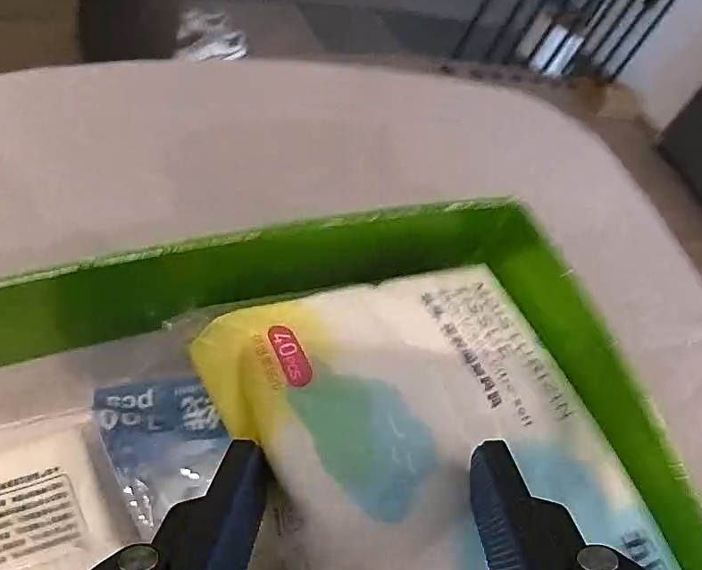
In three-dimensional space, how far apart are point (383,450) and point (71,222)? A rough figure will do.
About 14 centimetres, straight-line.

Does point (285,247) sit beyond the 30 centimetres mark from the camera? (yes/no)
no

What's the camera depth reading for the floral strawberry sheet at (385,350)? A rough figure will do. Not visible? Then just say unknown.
unknown

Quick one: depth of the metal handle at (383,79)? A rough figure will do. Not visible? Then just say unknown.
unknown

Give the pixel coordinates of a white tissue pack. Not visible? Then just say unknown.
(432,463)

